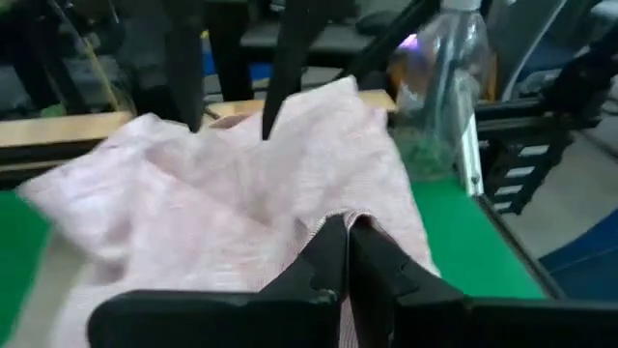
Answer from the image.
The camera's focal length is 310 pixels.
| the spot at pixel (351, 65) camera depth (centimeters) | 38.5 |
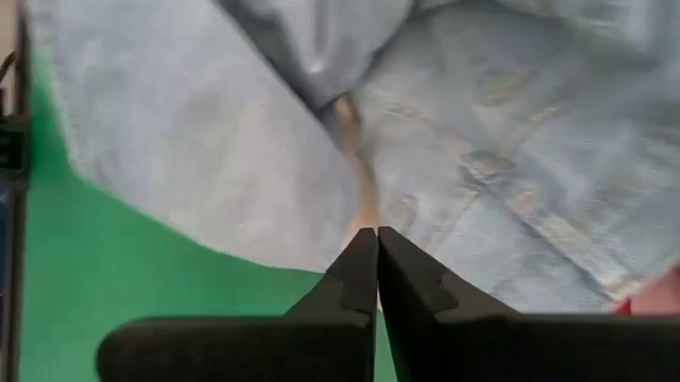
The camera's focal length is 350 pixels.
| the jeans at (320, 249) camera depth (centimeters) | 25.8 |
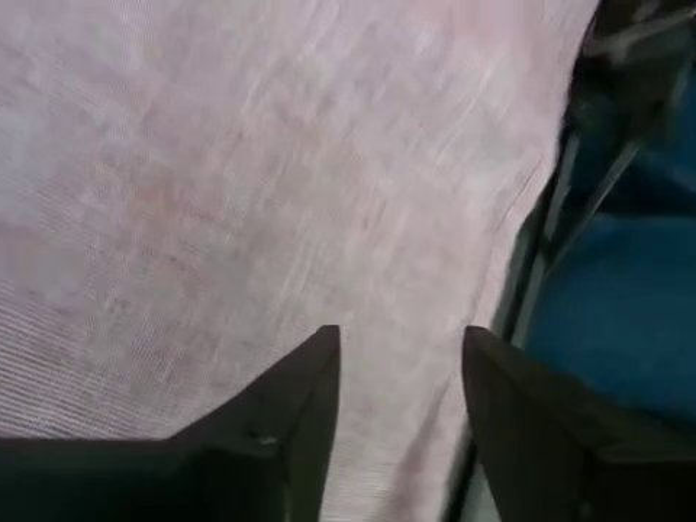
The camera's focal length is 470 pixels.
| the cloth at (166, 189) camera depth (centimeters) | 12.1 |
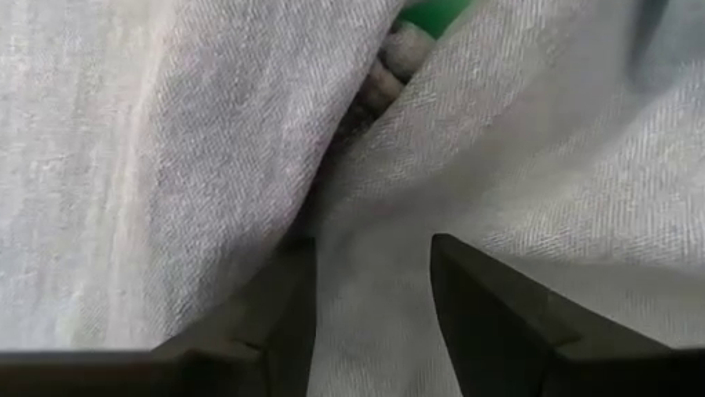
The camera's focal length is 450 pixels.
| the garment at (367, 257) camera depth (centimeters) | 11.7 |
